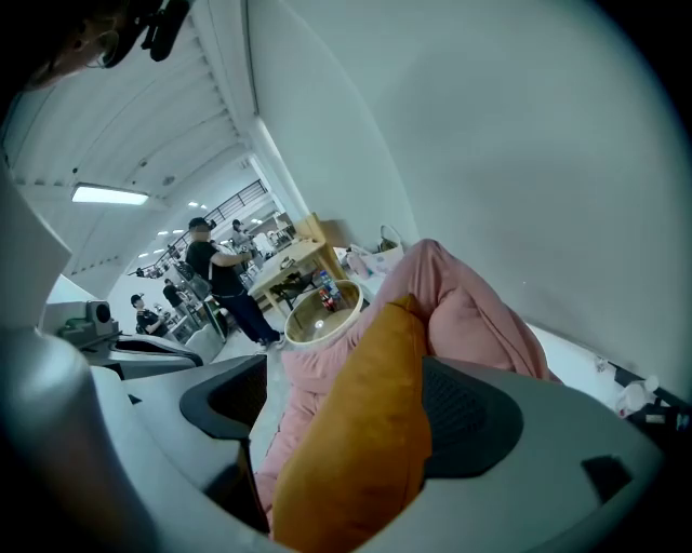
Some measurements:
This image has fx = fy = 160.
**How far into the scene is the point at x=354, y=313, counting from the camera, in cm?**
The camera is 89.4 centimeters from the point at x=354, y=313.

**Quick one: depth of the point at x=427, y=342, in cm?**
I'd say 20.3 centimeters.

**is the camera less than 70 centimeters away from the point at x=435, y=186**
Yep

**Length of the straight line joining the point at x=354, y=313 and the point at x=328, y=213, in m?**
1.077 meters

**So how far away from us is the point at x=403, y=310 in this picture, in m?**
Approximately 0.254 meters.

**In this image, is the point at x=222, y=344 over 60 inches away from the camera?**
Yep

